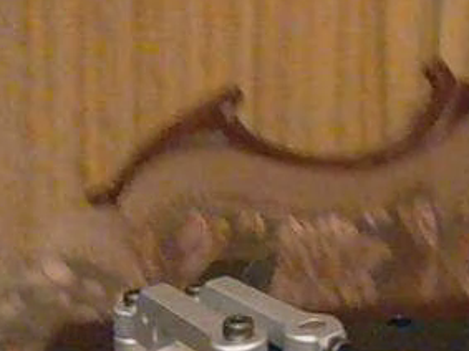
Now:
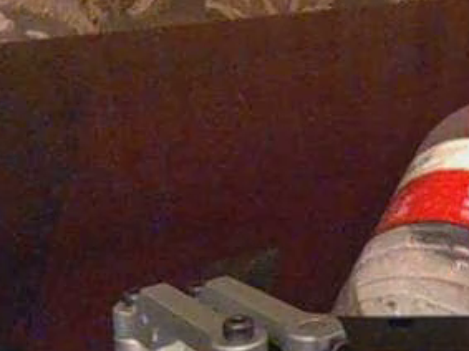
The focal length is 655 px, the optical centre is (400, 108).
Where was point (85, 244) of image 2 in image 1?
out of view
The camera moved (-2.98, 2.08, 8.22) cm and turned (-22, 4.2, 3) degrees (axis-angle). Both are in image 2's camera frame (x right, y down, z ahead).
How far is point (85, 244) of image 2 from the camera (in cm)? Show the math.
Match in image 1: out of view, so can't triangulate
Depth ≈ 28.1 cm
